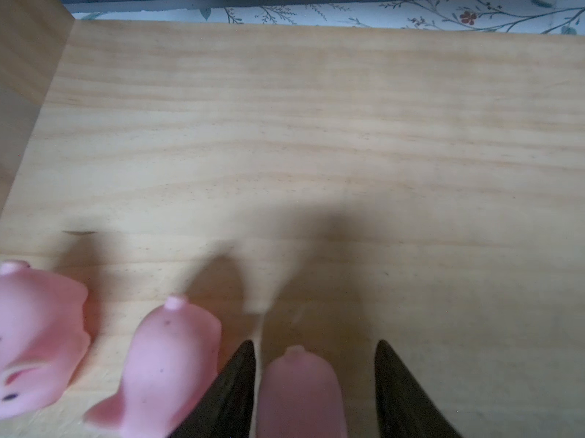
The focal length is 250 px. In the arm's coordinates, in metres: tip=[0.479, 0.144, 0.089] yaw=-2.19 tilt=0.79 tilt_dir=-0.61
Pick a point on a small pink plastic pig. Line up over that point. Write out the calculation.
Small pink plastic pig: at (32, 335)
Where the gripper would land: (312, 353)
Error right in the picture ≈ -0.095 m
Error up in the picture ≈ 0.007 m
Picture right, in the arm's axes = (cos(yaw), sin(yaw)) = (cos(-2.19), sin(-2.19)) = (-0.580, -0.814)
Picture up, in the arm's axes = (-sin(yaw), cos(yaw)) = (0.814, -0.580)
Move = error right × picture right + error up × picture up = -0.095 × (-0.580, -0.814) + 0.007 × (0.814, -0.580) = (0.061, 0.073) m
Goal = tip + move = (0.479, 0.144) + (0.061, 0.073) = (0.540, 0.217) m
Distance to move = √(0.061² + 0.073²) = 0.095 m
Lined up before moving (within 0.02 m)? 0.095 ≥ 0.02, so no
